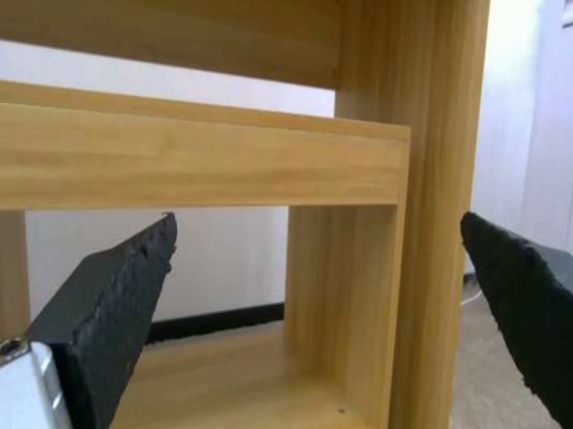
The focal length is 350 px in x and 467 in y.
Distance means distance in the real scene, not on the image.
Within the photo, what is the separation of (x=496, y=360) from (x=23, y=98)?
1278mm

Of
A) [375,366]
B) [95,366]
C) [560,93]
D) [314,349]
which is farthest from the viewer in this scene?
[560,93]

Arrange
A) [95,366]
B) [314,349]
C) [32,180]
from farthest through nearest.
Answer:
[314,349] > [32,180] > [95,366]

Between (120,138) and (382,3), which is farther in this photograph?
(382,3)

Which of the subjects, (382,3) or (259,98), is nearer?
(382,3)

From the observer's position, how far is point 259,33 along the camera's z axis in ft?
2.551

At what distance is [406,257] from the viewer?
25.55 inches

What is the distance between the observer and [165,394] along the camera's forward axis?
68.0 centimetres

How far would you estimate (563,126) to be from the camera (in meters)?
1.083

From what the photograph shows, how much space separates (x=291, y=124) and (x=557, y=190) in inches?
42.45

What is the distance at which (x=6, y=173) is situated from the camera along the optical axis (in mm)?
348

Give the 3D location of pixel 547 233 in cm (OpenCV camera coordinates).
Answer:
(86.7, 4.8, 113.5)

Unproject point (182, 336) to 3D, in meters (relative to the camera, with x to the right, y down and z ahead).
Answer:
(-0.336, 0.298, 1.132)

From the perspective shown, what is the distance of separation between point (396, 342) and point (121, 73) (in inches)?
33.22

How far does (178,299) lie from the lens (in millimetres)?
1114

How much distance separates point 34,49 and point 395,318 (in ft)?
3.082

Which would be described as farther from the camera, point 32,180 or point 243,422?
point 243,422

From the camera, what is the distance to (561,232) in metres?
1.099

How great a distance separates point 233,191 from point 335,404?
0.432 m

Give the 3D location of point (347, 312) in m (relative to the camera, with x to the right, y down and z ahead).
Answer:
(0.121, 0.146, 0.690)

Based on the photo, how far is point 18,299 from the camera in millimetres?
602

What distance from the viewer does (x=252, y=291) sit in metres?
1.220

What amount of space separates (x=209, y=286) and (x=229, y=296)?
0.251ft
